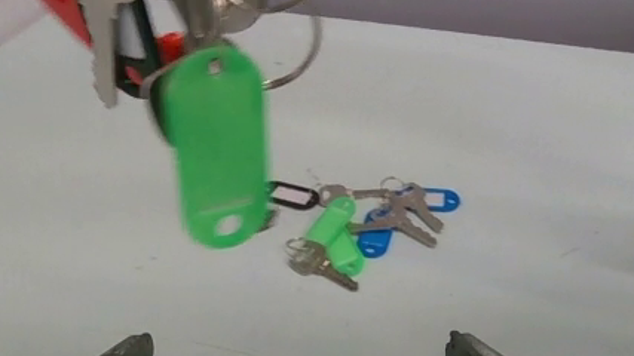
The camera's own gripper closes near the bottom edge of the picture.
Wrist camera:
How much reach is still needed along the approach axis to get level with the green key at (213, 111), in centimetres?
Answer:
Roughly 3.2 cm.
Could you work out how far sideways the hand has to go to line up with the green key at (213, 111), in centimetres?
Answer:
For the green key at (213, 111): 1.8 cm left.
